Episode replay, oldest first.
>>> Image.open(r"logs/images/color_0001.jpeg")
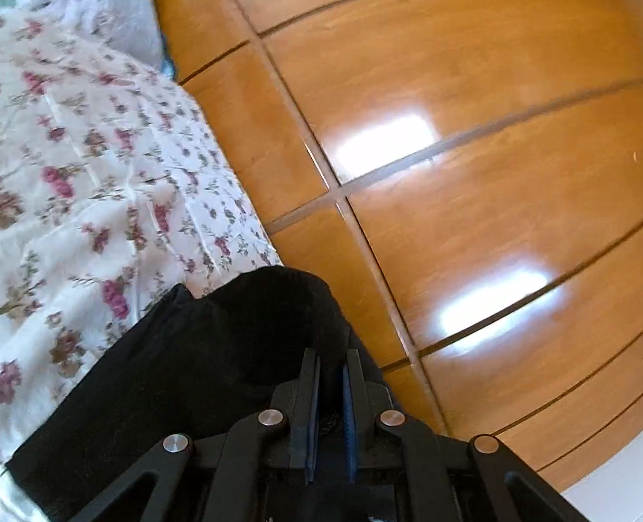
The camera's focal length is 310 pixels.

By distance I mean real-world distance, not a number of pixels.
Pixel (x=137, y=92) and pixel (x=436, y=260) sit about 58.5 centimeters from each other.
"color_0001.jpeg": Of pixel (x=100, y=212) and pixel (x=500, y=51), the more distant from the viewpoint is pixel (x=500, y=51).
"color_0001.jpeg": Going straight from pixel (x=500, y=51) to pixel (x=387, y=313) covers 63.9 centimeters.
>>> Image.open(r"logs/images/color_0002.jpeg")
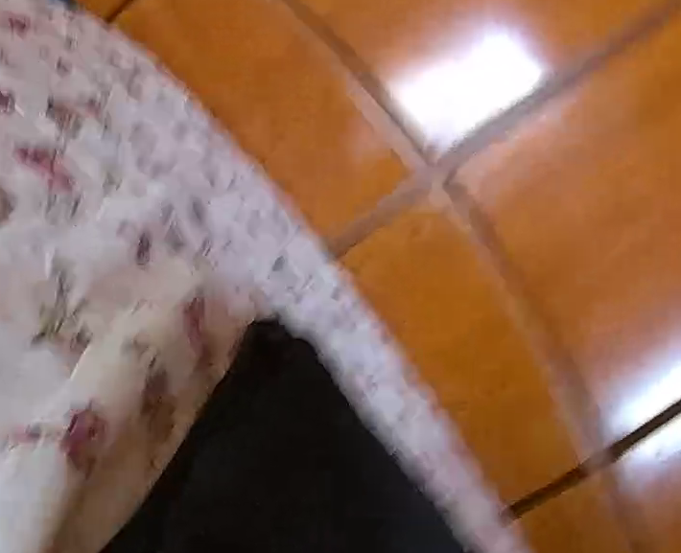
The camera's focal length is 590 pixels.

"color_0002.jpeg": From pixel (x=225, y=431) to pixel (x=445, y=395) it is 51.1 centimeters.
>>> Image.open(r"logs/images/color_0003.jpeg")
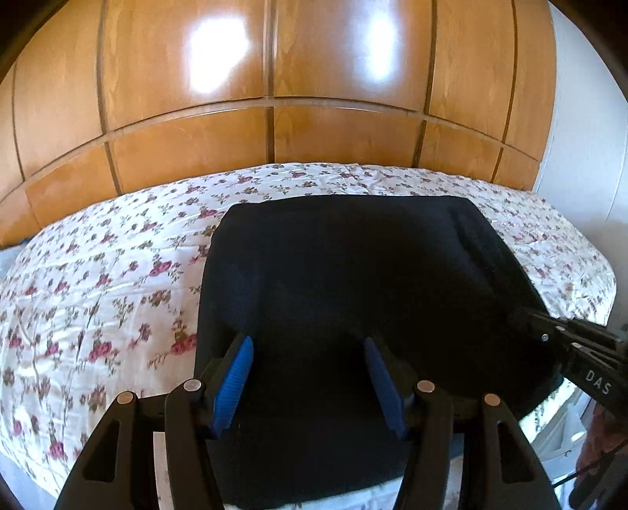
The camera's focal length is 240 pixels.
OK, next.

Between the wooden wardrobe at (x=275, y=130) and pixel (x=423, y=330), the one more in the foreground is pixel (x=423, y=330).
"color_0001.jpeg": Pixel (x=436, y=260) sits 58.6 centimeters from the camera.
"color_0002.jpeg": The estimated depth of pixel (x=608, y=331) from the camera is 64.2 centimeters.
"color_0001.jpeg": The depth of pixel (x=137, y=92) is 28.5 centimeters.
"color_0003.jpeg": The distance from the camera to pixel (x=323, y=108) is 43.6 centimeters.
